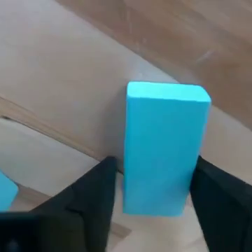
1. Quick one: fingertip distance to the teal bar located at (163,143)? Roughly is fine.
1 inch
